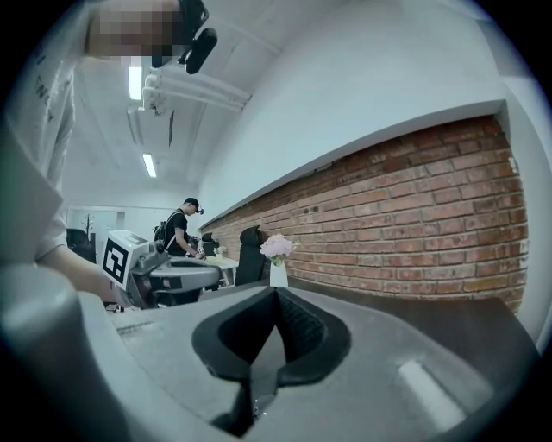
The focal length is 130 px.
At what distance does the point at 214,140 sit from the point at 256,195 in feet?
7.272

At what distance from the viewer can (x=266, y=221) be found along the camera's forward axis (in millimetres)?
1186

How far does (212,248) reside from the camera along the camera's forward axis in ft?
7.638

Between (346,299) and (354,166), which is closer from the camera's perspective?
(346,299)

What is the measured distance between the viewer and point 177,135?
1994 millimetres

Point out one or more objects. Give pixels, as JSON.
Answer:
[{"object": "person", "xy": [181, 231]}]

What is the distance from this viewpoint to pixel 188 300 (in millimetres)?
173

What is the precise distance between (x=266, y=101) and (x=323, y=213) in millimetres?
1232

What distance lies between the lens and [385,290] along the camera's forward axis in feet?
1.458

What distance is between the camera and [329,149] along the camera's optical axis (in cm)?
56.3

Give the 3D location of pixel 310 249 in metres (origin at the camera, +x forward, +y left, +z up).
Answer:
(0.802, -0.214, -0.185)

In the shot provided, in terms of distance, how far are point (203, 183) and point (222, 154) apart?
1860mm

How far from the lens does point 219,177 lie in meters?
1.982

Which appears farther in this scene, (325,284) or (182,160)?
(182,160)

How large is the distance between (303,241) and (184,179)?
4.641m

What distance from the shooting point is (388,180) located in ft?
1.530

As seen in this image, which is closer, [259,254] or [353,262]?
[353,262]

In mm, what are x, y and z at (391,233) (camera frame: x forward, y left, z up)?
(459, -504, -59)
